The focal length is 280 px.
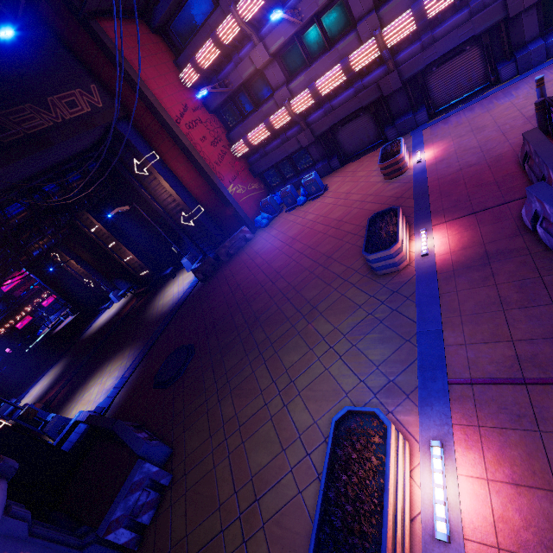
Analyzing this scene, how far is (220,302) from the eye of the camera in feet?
43.3

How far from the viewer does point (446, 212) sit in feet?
27.3

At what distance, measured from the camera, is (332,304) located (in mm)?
8336

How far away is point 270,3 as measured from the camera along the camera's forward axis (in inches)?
512

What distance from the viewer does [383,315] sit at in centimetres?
689

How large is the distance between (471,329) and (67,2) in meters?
19.5

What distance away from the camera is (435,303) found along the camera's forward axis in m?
6.23

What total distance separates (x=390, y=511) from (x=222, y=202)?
16.4 metres

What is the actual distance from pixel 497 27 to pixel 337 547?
18322 millimetres

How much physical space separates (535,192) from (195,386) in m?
10.5

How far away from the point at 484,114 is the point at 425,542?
14.3 m

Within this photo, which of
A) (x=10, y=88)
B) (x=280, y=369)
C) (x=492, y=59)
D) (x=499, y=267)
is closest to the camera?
(x=499, y=267)

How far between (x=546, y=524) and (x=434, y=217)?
725 centimetres

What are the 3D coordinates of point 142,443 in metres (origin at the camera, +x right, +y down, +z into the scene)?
(-3.60, 4.48, 7.40)

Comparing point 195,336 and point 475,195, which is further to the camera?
point 195,336

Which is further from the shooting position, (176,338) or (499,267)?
(176,338)

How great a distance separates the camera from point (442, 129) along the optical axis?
1264cm

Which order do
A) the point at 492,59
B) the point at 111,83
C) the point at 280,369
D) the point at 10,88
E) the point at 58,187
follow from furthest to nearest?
the point at 58,187 → the point at 111,83 → the point at 492,59 → the point at 10,88 → the point at 280,369

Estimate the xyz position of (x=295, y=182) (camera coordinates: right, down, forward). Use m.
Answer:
(1.33, -6.41, 18.91)

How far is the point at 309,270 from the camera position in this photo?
34.6 feet

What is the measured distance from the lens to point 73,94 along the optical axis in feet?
43.2

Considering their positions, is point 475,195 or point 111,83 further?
point 111,83

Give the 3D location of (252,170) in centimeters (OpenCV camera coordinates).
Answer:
(-166, -739, 1931)
